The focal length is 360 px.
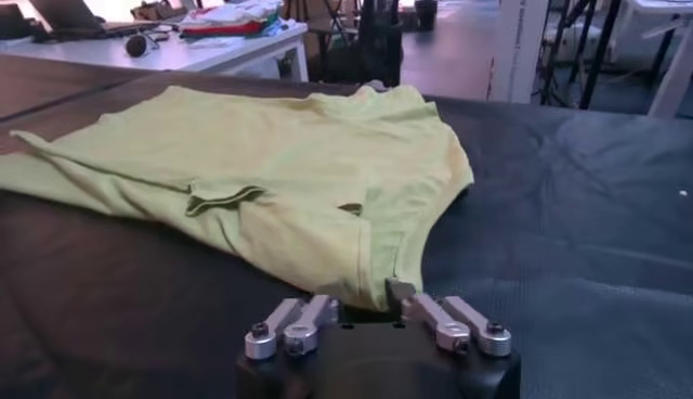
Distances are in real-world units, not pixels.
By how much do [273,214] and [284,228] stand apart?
1.9cm

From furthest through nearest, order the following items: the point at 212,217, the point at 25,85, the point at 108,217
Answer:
the point at 25,85
the point at 108,217
the point at 212,217

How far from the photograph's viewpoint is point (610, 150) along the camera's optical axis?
38.5 centimetres

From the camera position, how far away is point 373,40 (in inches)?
72.41

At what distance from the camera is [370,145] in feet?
1.407

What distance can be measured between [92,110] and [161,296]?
1.768 feet

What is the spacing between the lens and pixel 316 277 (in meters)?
0.271

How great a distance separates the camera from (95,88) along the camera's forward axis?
2.443 ft

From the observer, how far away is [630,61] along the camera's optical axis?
285.1 centimetres

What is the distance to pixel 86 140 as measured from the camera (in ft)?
1.661

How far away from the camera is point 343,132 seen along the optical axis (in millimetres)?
461

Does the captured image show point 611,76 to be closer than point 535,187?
No

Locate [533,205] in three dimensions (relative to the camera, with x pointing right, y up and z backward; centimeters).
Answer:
(16.7, 0.0, -32.2)

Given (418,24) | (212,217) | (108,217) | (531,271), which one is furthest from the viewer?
(418,24)

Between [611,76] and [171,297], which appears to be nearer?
[171,297]

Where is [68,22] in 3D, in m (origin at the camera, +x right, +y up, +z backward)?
(-1.064, 0.696, -1.345)

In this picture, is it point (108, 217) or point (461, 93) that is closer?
point (108, 217)

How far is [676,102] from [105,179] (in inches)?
58.61

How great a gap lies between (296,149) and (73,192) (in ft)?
0.822

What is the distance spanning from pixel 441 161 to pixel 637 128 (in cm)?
24.6

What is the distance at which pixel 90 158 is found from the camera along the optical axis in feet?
1.405

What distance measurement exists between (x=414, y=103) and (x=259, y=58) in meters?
0.732

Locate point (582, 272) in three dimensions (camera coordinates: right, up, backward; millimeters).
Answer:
(170, -49, -257)
